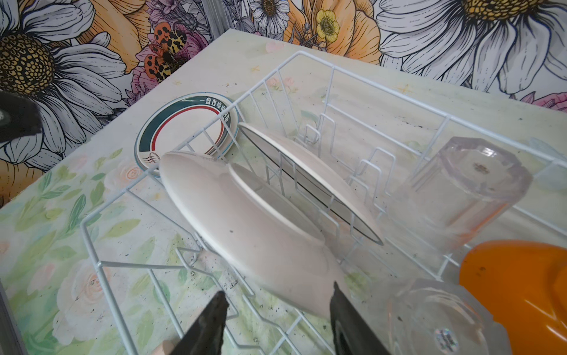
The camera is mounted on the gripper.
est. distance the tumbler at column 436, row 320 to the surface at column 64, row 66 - 27.0 inches
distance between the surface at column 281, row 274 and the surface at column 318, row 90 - 15.6 inches
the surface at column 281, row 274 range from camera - 4.2 inches
